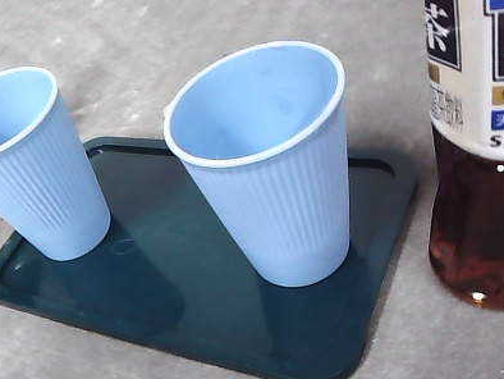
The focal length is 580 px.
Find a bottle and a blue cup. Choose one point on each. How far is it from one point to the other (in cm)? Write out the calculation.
Bottle: at (499, 16), depth ≈ 16.9 cm
Blue cup: at (257, 124), depth ≈ 31.4 cm
Difference in the image plane ≈ 5.0 cm
Depth difference = 31.4 - 16.9 = 14.5 cm
Distance = sqrt(difference in the image plane^2 + depth difference^2) = sqrt(5.0^2 + 14.5^2) = 15.3 cm
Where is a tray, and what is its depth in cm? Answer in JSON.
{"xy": [169, 284], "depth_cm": 35.9}
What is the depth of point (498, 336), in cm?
27.4
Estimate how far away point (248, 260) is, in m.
0.349
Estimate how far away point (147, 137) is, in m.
0.468
